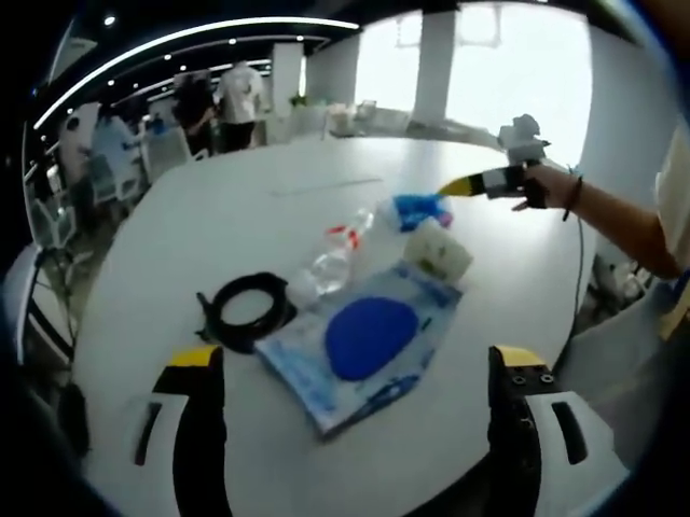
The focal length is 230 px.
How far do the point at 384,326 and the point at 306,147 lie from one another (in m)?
0.892

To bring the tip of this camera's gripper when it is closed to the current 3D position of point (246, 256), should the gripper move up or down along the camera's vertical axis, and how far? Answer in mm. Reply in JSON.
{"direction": "up", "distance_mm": 45}

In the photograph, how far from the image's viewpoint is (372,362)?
19.8 cm

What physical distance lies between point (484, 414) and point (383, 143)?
3.729 ft

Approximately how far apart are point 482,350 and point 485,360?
0.043ft

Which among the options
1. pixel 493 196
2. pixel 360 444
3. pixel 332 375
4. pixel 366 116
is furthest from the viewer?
pixel 366 116

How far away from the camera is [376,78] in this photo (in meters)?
3.088

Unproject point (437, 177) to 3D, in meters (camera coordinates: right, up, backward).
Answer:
(0.268, 0.246, -0.679)

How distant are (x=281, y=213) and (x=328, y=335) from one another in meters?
0.284

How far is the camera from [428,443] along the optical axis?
13.7cm

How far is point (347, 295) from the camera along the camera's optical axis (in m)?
0.258

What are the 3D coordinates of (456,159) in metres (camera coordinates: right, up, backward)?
(0.486, 0.442, -0.946)

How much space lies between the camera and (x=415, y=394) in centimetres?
17.7

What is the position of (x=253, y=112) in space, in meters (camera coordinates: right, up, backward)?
(-1.140, 1.601, -2.069)

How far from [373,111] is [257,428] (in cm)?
302.1

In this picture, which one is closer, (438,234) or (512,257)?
(438,234)

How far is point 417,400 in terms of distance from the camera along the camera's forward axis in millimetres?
172

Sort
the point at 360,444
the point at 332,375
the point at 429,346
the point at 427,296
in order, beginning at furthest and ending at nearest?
the point at 427,296, the point at 429,346, the point at 332,375, the point at 360,444

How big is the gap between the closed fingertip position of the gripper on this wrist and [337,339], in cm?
9.5

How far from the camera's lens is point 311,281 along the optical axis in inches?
9.79

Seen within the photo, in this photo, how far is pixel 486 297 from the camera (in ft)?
0.908

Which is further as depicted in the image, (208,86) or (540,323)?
(208,86)

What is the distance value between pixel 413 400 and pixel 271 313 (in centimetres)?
16.9

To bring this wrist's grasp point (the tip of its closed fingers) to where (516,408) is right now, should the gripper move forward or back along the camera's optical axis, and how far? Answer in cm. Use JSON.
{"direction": "back", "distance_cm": 7.4}

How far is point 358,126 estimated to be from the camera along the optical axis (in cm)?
264.5

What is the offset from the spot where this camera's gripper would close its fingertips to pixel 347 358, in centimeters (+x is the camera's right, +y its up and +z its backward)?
(-0.3, -4.7, -7.3)
